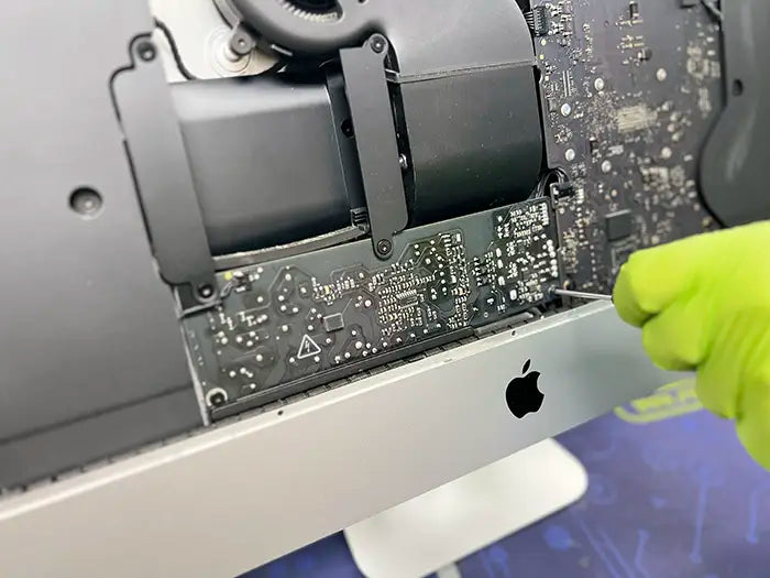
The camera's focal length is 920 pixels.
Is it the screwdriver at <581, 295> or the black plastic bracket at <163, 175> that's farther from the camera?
the screwdriver

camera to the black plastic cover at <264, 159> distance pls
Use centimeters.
45.3cm

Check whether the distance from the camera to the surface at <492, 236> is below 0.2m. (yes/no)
no

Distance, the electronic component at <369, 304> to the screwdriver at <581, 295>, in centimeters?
13.1cm

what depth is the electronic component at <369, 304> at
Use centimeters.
48.5cm

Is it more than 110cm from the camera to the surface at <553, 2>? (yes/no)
no

